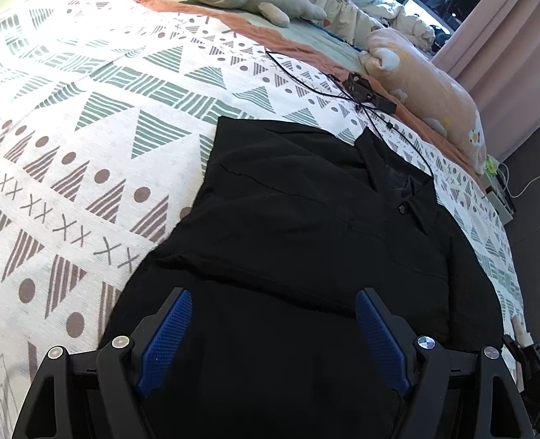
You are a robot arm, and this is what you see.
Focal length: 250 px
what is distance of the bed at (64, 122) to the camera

19.3 centimeters

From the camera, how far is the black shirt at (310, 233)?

21.4 centimeters

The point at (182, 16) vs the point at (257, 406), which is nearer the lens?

the point at (257, 406)

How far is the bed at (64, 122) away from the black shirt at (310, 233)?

28.5 centimeters

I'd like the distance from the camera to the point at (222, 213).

19.5 centimeters

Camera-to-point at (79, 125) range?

20.1 centimeters

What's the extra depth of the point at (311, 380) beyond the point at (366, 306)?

5.3 centimeters

